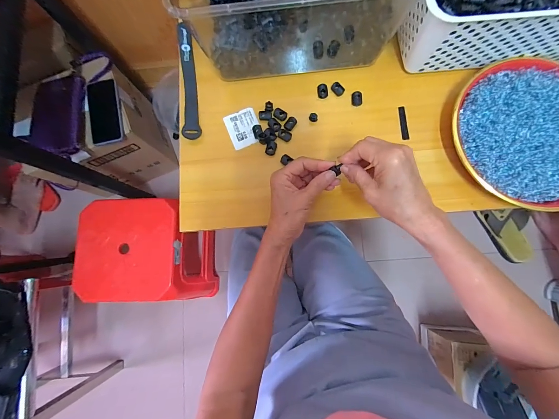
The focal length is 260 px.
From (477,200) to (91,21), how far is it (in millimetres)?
986

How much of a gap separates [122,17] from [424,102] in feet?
2.634

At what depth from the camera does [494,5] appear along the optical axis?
35.9 centimetres

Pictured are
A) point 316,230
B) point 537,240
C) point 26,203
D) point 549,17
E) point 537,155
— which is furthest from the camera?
point 26,203

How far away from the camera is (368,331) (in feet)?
1.343

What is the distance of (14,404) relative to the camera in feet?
1.802

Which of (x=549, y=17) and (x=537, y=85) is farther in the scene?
(x=537, y=85)

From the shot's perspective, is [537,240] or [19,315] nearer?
[19,315]

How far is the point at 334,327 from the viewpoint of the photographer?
440 millimetres

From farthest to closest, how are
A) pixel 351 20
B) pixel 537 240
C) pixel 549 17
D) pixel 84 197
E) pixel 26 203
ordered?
pixel 84 197
pixel 26 203
pixel 537 240
pixel 351 20
pixel 549 17

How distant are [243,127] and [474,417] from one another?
16.66 inches

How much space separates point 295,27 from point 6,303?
786 millimetres

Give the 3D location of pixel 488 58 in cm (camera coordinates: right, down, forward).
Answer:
(30.2, -21.8, 37.3)

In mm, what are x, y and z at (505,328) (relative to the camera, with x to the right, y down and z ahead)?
(236, 124, 270)

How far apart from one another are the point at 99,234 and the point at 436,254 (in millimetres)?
713

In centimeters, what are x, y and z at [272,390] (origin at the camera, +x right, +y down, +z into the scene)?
(-0.9, 25.0, 36.1)

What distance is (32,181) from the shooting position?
3.077ft

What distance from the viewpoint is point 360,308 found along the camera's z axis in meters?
0.448

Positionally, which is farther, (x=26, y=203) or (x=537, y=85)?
(x=26, y=203)

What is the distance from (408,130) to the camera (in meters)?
0.395

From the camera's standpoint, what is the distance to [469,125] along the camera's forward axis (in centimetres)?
36.9

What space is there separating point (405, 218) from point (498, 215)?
0.760 meters

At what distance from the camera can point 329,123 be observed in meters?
0.403
